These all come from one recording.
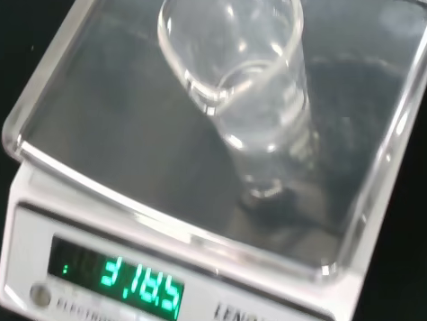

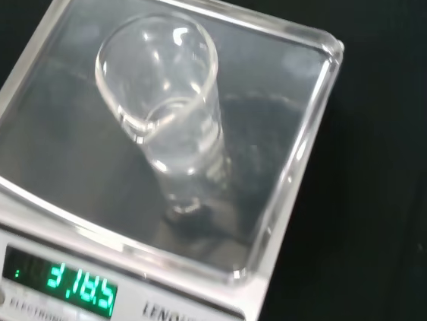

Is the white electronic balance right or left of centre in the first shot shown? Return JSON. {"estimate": "left"}
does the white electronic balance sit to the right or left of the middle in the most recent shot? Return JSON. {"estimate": "left"}
